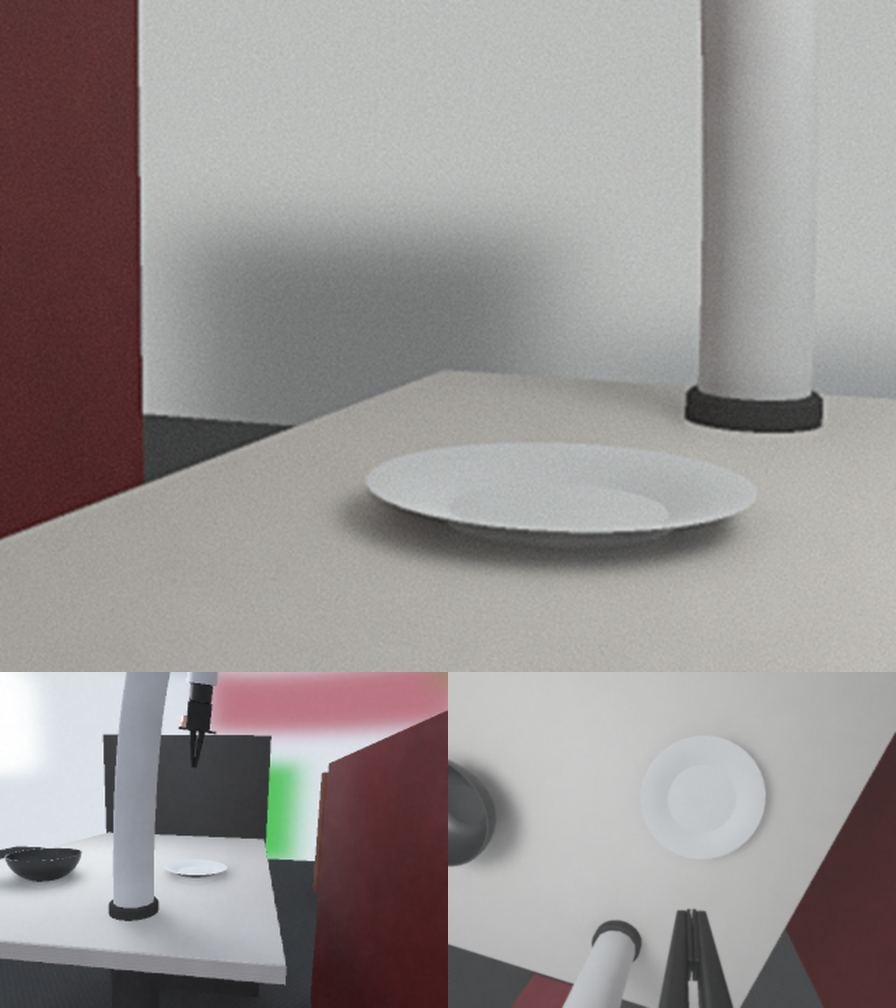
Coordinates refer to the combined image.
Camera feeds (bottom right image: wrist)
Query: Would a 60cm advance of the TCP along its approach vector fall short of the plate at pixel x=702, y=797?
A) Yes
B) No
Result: B
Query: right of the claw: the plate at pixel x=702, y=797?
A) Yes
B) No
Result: A
